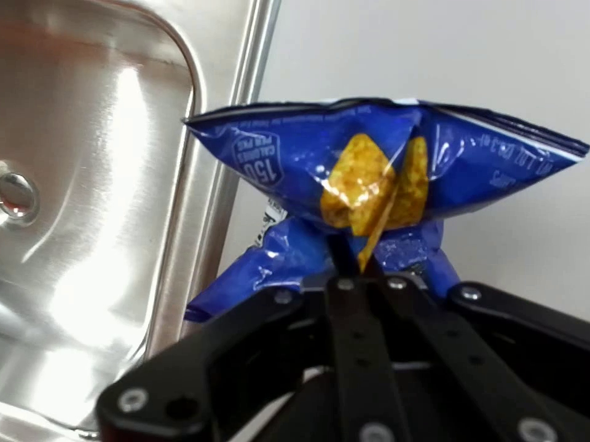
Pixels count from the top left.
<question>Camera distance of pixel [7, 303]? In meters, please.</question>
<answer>Maybe 0.416m.</answer>
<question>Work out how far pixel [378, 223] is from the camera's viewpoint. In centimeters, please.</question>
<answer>I'd estimate 14.0cm.</answer>
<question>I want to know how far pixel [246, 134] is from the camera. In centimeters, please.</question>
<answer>About 14.4cm.</answer>
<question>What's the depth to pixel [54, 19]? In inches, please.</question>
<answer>Somewhere near 13.6in.</answer>
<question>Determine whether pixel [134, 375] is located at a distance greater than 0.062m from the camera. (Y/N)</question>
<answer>Y</answer>
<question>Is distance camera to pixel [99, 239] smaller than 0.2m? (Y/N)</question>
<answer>N</answer>
